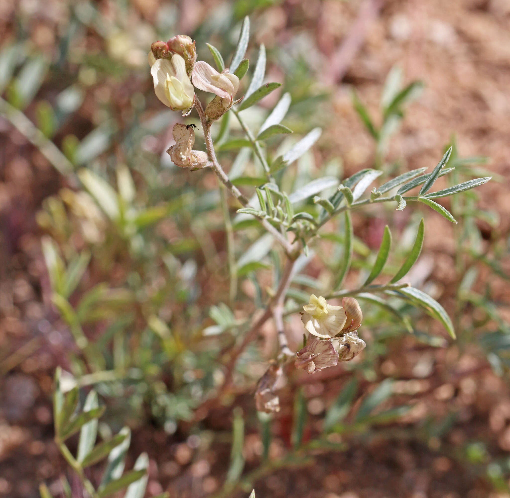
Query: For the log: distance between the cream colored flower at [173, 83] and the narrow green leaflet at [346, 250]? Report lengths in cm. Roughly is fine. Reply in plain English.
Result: Between the cream colored flower at [173, 83] and the narrow green leaflet at [346, 250], the distance is 6 centimeters.
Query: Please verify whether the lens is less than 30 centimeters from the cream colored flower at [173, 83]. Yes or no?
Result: yes
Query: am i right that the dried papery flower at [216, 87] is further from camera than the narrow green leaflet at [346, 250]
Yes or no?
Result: no
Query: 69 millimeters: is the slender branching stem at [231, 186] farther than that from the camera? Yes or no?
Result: yes
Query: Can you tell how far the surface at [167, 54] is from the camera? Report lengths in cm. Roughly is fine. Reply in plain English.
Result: Seen from the camera, the surface at [167, 54] lies at a depth of 14 centimeters.
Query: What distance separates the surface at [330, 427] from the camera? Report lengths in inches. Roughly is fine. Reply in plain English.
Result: The range from the camera to the surface at [330, 427] is 9 inches.
